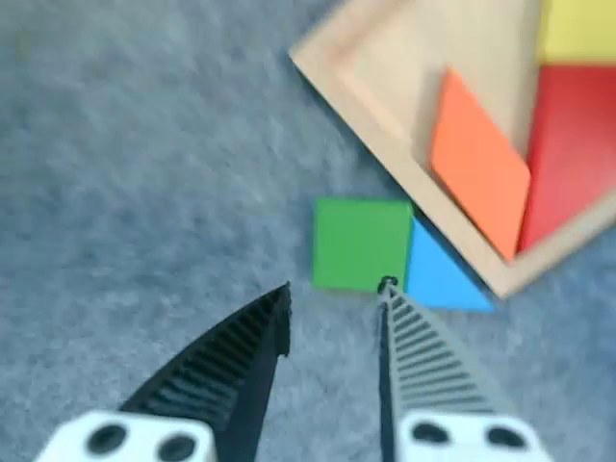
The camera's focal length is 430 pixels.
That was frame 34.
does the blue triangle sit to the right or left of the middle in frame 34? Right.
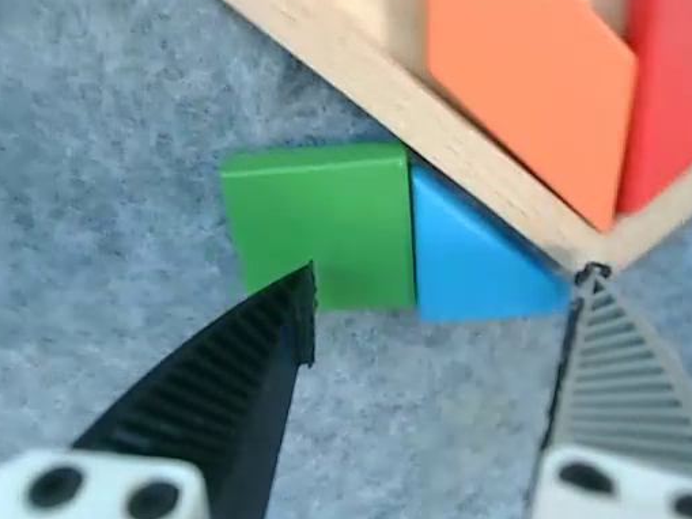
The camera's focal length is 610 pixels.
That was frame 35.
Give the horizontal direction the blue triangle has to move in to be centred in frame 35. Left.
